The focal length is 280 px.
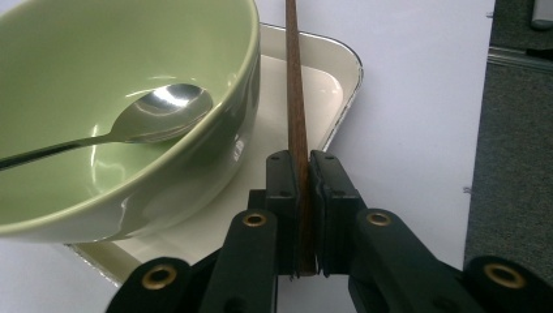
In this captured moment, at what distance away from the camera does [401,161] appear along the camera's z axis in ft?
0.44

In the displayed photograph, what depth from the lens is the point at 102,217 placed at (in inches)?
2.80

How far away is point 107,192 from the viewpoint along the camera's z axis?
65mm

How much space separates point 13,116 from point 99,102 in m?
0.04

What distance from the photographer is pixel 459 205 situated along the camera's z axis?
0.12 meters

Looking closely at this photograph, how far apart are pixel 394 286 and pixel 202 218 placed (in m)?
0.10

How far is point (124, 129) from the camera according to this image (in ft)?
0.43

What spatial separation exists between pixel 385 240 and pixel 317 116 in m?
0.10

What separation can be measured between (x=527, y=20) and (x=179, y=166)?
1.50 meters

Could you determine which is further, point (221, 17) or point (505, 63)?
point (505, 63)

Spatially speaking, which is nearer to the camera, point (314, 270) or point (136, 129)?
point (314, 270)

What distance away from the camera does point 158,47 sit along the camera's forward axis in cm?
14.7

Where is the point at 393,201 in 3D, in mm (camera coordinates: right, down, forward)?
(52, 19, 124)

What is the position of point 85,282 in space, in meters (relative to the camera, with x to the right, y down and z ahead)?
(-0.084, 0.055, 0.123)

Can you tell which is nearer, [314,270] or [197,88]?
[314,270]

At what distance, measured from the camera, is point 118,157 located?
0.14m

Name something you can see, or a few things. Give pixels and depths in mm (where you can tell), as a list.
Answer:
- small white tray [339,98]
- green bowl [119,77]: 149 mm
- brown chopstick [295,98]: 128 mm
- metal spoon [150,118]: 135 mm

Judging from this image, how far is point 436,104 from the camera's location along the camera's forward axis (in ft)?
0.48
